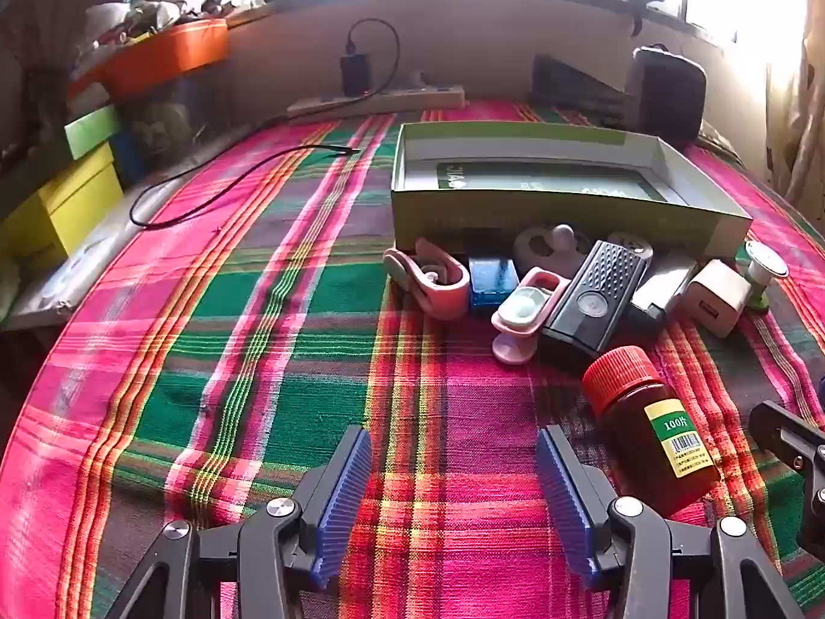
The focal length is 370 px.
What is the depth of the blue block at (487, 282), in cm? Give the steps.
Real size ≈ 2.1 cm
Edges: (470, 284), (518, 281)
Size in pixels = √((518 − 470)² + (284 − 281)²) = 48 px
Depth = focal length × real size / size in pixels = 370 × 2.1 / 48 = 16.2 cm
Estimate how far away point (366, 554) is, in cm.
9.9
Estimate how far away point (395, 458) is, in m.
0.122
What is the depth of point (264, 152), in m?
0.354
